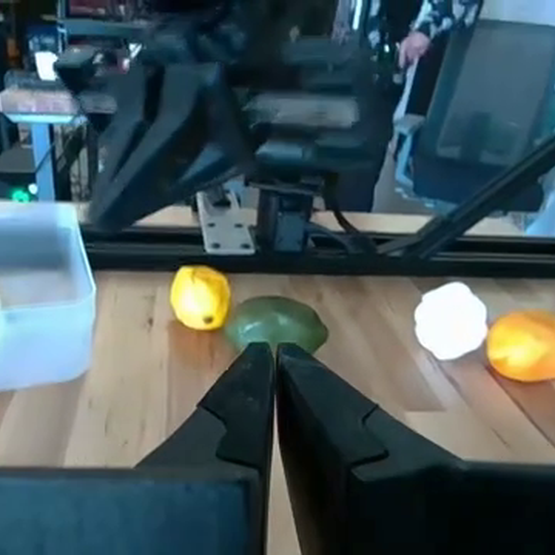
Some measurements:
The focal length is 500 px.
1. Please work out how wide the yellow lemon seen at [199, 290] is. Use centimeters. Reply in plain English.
Close to 5.0 cm.
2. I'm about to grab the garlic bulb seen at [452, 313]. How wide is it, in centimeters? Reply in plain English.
It's about 5.7 cm across.
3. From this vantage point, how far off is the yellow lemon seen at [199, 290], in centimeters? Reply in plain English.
That's 39.7 cm.
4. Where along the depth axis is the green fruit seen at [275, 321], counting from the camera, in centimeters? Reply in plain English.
Around 35.9 cm.
